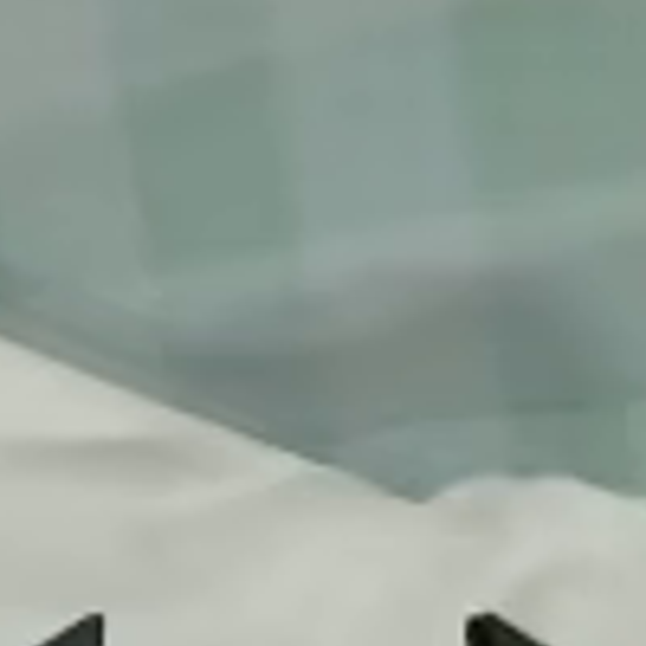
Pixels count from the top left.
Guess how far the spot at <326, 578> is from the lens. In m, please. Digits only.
0.325
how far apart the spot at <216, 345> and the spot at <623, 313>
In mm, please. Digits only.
92
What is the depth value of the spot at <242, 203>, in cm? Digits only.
31.8
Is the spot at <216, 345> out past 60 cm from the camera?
no
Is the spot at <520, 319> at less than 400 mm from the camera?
yes
